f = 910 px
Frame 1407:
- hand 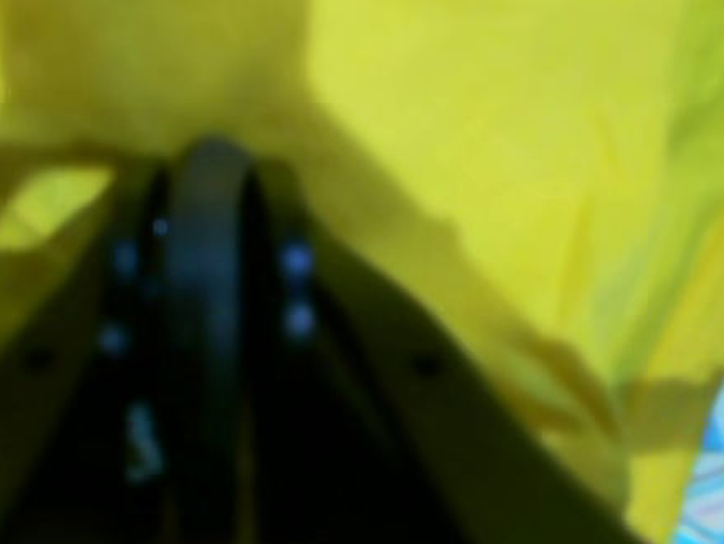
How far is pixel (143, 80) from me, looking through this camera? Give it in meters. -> The scene depth at pixel (143, 80) is 0.104 m.
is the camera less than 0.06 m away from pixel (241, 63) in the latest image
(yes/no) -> No
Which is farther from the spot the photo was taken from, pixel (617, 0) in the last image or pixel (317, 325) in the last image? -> Between pixel (617, 0) in the last image and pixel (317, 325) in the last image, the greater distance from the camera belongs to pixel (617, 0) in the last image.
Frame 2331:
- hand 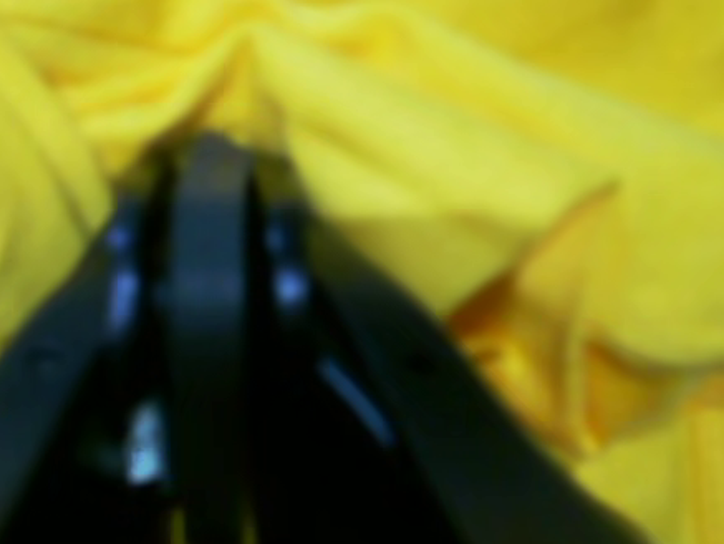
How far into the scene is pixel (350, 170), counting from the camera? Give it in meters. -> The camera sees pixel (350, 170) at a depth of 0.117 m.
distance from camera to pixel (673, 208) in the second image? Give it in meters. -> From where the picture was taken, pixel (673, 208) in the second image is about 0.118 m away.
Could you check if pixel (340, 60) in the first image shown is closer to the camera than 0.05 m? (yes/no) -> No
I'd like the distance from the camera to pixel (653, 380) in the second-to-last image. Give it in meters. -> Pixel (653, 380) in the second-to-last image sits 0.144 m from the camera.
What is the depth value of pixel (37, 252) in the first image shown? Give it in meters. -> The camera sees pixel (37, 252) in the first image shown at a depth of 0.105 m.
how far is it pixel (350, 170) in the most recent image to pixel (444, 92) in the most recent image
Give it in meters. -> The distance separating pixel (350, 170) in the most recent image and pixel (444, 92) in the most recent image is roughly 0.017 m.
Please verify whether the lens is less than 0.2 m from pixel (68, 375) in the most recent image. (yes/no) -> Yes
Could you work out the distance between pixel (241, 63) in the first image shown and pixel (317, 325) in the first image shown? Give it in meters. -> From pixel (241, 63) in the first image shown to pixel (317, 325) in the first image shown it is 0.035 m.
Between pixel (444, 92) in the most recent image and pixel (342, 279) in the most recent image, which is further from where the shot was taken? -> Comparing pixel (444, 92) in the most recent image and pixel (342, 279) in the most recent image, the more distant object is pixel (444, 92) in the most recent image.
